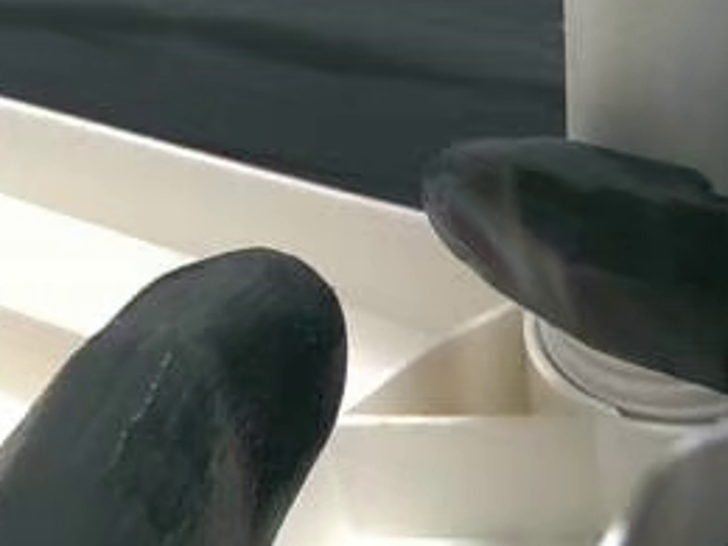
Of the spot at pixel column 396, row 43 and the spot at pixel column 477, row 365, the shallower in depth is the spot at pixel column 477, row 365.
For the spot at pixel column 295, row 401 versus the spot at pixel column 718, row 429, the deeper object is the spot at pixel column 718, row 429.
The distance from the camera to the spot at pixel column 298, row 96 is 287 millimetres.
